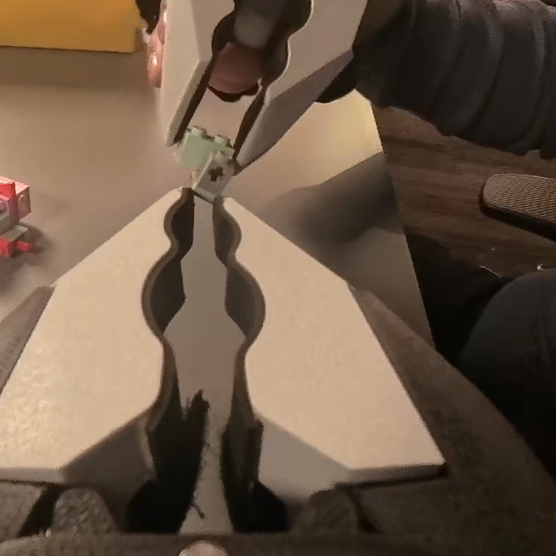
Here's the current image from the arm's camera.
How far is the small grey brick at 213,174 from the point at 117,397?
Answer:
86 millimetres
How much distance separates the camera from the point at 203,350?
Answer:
214 millimetres
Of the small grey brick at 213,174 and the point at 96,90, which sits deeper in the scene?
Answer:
The point at 96,90
